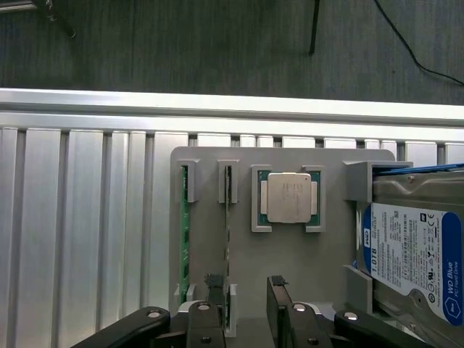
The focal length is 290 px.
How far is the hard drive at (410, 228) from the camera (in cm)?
18.7
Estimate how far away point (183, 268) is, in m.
0.23
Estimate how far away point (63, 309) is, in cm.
25.7
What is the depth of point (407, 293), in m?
0.18
